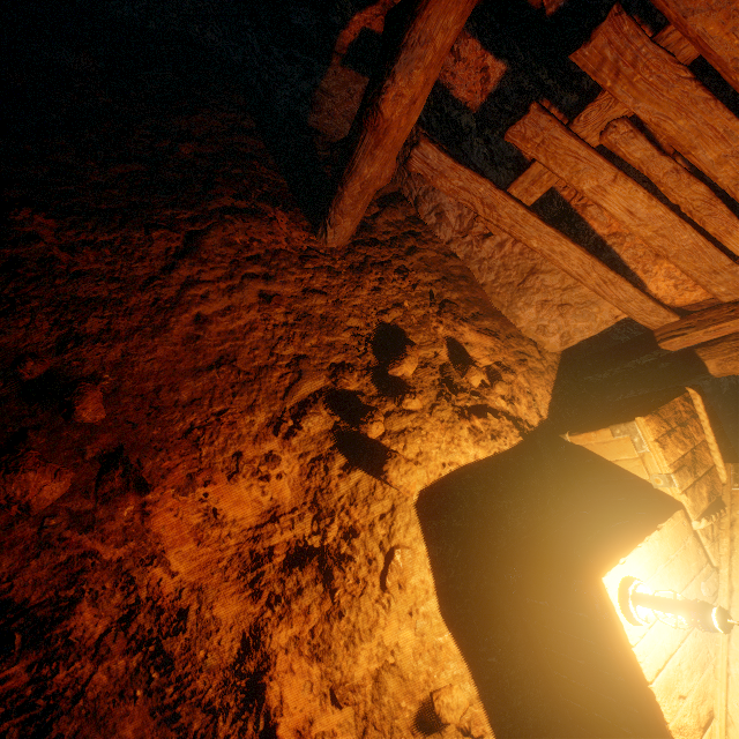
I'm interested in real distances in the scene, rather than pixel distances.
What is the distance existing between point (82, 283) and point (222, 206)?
1122 mm

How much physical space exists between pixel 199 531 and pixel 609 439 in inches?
118

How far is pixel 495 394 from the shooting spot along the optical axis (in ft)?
10.8

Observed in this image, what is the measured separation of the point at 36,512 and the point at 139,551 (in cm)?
53

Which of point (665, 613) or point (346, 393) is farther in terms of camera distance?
point (346, 393)

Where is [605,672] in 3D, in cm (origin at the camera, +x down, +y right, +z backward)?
(179, 139, -218)

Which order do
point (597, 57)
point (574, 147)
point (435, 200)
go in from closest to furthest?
point (597, 57)
point (574, 147)
point (435, 200)

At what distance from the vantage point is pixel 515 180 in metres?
2.62

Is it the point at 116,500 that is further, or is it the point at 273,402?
the point at 273,402

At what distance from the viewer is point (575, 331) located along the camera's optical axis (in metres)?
3.56

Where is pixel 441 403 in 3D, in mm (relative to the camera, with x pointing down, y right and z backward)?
(277, 587, -3004)

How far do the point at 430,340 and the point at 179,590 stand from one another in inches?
101

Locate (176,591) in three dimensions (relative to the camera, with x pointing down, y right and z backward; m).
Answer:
(1.24, -1.08, -2.07)

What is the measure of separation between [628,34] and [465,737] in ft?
13.1

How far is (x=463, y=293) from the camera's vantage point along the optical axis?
370 centimetres

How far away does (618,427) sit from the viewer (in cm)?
279

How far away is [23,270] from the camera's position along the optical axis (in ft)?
6.98

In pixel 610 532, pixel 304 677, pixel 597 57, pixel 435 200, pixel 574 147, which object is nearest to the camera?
pixel 597 57

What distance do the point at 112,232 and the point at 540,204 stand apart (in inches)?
128

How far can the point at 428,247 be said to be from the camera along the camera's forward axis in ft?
12.2

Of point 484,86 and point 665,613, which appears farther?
point 484,86

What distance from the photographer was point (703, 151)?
2104mm

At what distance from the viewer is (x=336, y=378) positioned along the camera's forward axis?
2865mm
